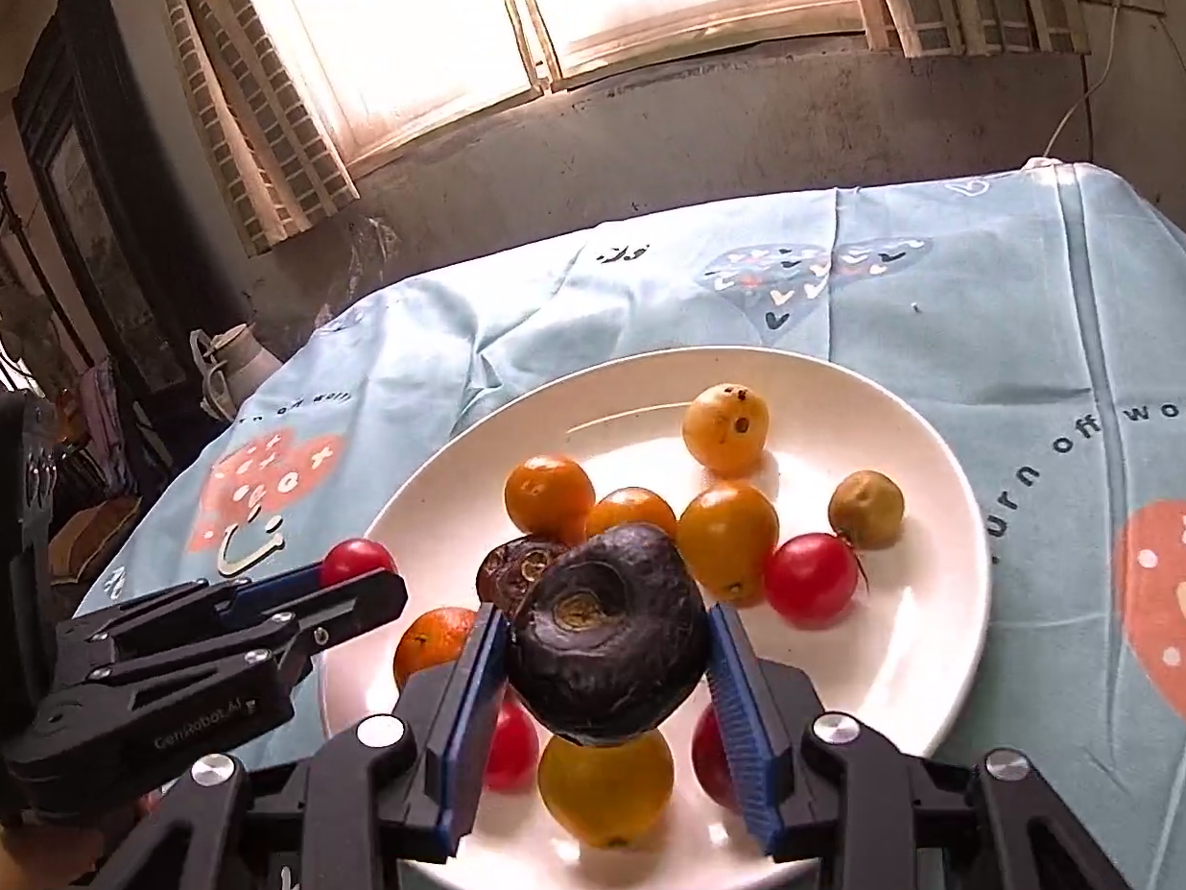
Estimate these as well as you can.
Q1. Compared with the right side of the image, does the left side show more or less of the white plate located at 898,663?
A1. Less

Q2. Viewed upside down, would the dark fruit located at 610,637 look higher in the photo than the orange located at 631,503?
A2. Yes

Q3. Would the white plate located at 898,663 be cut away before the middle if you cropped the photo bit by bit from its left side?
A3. No

